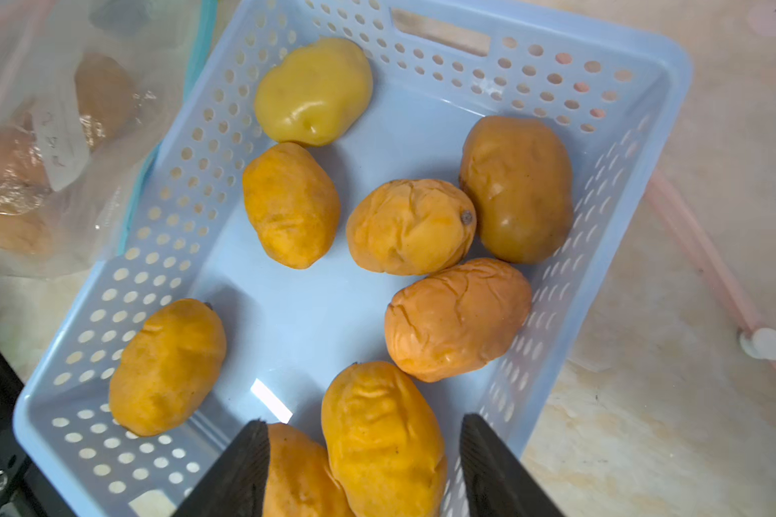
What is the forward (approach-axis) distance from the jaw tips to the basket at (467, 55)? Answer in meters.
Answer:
Around 0.175 m forward.
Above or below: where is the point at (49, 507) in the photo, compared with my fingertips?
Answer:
In the photo, the point at (49, 507) is below the fingertips.
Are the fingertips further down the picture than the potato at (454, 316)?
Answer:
Yes.
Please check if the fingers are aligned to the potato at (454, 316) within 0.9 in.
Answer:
No.
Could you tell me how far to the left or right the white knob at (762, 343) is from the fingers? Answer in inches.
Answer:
8.6 in right to line up with the white knob at (762, 343).
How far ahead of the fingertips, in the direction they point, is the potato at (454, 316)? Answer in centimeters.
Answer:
About 8.4 cm, forward only.
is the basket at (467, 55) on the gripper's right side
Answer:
Yes.
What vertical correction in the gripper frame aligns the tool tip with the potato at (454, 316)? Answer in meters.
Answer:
The up/down offset of the potato at (454, 316) from the tool axis, in the end effector's frame, is 0.024 m down.
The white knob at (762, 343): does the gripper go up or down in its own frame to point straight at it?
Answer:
To aim directly at the white knob at (762, 343), the end effector must shift, in its own frame, down.
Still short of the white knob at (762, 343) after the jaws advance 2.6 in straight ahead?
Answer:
Yes.
